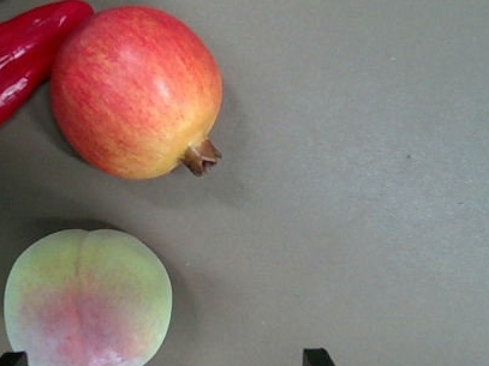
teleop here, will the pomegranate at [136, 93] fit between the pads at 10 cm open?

yes

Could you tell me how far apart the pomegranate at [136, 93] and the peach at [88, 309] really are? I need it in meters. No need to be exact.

0.09 m

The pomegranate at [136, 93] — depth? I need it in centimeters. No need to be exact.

18 cm

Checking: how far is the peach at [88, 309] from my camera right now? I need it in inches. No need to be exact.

8 in

